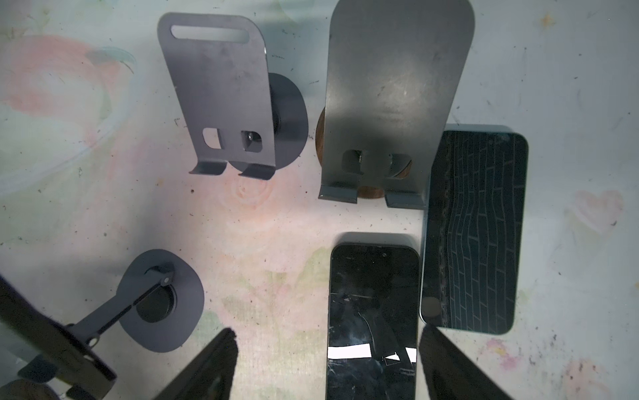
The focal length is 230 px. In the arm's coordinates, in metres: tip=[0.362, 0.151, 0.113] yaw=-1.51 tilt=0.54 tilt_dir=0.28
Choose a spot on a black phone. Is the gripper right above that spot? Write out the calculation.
Black phone: pixel (373, 297)
Spot straight below the gripper: (336, 280)
Error right in the image ≈ 0.030 m
Error up in the image ≈ -0.012 m
Image right, in the arm's axes = (cos(yaw), sin(yaw)) = (cos(-1.51), sin(-1.51)) = (0.061, -0.998)
Image up, in the arm's axes = (-sin(yaw), cos(yaw)) = (0.998, 0.061)
Move = error right × image right + error up × image up = 0.030 × (0.061, -0.998) + (-0.012) × (0.998, 0.061) = (-0.010, -0.031) m
Target = tip + move = (0.362, 0.151) + (-0.010, -0.031) = (0.352, 0.120) m
Distance to move = √((-0.010)² + (-0.031)²) = 0.033 m
Lined up (within 0.02 m)? 0.033 ≥ 0.02, so no
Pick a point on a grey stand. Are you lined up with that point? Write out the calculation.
Grey stand: pixel (398, 43)
Spot straight below the gripper: (336, 280)
Error right in the image ≈ 0.035 m
Error up in the image ≈ 0.126 m
Image right, in the arm's axes = (cos(yaw), sin(yaw)) = (cos(-1.51), sin(-1.51)) = (0.061, -0.998)
Image up, in the arm's axes = (-sin(yaw), cos(yaw)) = (0.998, 0.061)
Move = error right × image right + error up × image up = 0.035 × (0.061, -0.998) + 0.126 × (0.998, 0.061) = (0.128, -0.027) m
Target = tip + move = (0.362, 0.151) + (0.128, -0.027) = (0.490, 0.124) m
Distance to move = √(0.128² + (-0.027)²) = 0.131 m
Lined up (within 0.02 m)? 0.131 ≥ 0.02, so no
